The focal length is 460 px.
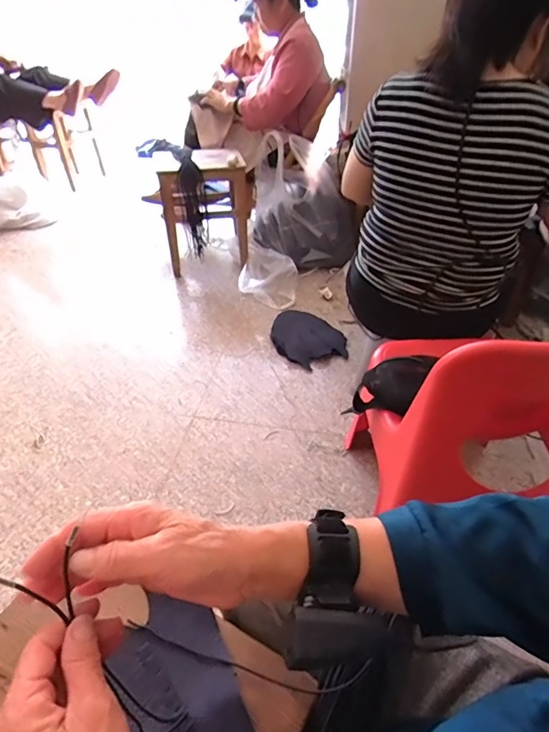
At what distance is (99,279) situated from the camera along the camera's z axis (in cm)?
217.7

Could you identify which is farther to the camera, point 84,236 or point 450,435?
point 84,236

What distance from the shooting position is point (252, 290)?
5.696ft

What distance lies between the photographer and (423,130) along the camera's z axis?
0.893 m

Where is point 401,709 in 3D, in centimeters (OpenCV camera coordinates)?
(11.5, 31.1, 40.3)

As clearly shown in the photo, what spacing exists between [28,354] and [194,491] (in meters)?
0.796

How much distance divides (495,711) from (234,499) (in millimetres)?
755

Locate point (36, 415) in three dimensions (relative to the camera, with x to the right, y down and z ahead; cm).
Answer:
(-66.0, 13.9, 127.6)

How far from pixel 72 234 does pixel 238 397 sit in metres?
1.317

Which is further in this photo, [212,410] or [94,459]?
[212,410]

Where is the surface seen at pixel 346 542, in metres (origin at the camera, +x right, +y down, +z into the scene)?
(0.049, 0.120, 0.307)

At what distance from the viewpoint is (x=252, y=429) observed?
123.0 centimetres

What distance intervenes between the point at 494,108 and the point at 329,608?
89.2 cm

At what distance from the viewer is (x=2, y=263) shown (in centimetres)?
196.6

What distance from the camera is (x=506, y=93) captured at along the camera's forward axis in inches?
31.48

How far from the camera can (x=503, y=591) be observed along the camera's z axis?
294 millimetres

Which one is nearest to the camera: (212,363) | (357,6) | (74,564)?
(74,564)

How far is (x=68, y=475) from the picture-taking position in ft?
3.680

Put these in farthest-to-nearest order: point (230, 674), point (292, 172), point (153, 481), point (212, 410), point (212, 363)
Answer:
point (292, 172) → point (212, 363) → point (212, 410) → point (153, 481) → point (230, 674)

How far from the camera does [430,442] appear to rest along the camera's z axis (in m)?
0.717

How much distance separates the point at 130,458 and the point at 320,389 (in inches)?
21.98

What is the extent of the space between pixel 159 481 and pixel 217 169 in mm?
1161

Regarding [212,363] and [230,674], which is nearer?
[230,674]
